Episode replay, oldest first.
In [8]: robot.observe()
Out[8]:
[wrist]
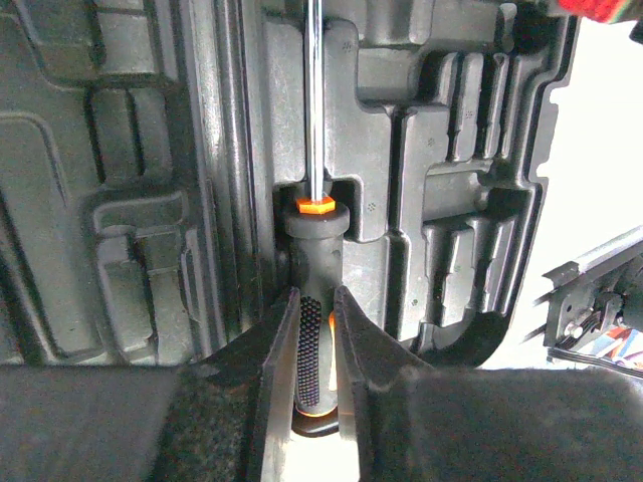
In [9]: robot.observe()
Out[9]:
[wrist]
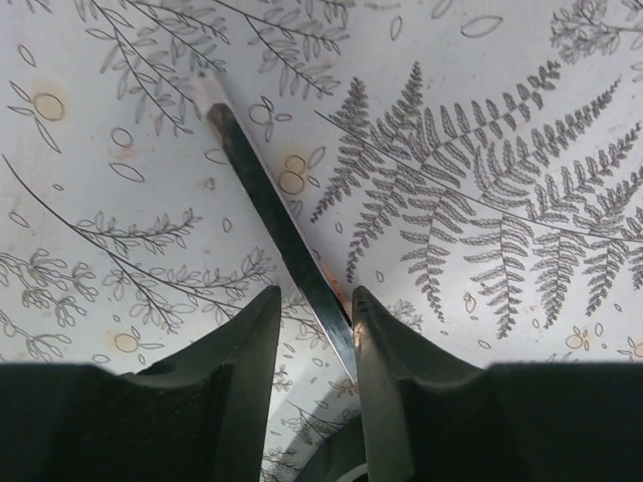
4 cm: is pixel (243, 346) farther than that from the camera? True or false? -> True
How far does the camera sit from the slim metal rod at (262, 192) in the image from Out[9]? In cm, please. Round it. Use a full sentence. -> From where the picture was taken, the slim metal rod at (262, 192) in the image from Out[9] is about 13 cm away.
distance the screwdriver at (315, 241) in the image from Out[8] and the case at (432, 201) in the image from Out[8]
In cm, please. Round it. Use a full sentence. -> In the real scene, the screwdriver at (315, 241) in the image from Out[8] and the case at (432, 201) in the image from Out[8] are separated by 7 cm, point to point.
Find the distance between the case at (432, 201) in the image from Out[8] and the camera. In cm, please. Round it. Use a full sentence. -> The case at (432, 201) in the image from Out[8] has a depth from the camera of 17 cm.
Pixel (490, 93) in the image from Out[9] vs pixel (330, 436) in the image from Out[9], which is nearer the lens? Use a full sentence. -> Of pixel (330, 436) in the image from Out[9] and pixel (490, 93) in the image from Out[9], the one nearer the lens is pixel (490, 93) in the image from Out[9].
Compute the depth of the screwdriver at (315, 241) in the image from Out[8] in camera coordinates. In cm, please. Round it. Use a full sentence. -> The screwdriver at (315, 241) in the image from Out[8] lies at roughly 14 cm from the camera.
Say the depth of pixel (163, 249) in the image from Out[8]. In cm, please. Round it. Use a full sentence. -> The depth of pixel (163, 249) in the image from Out[8] is 12 cm.
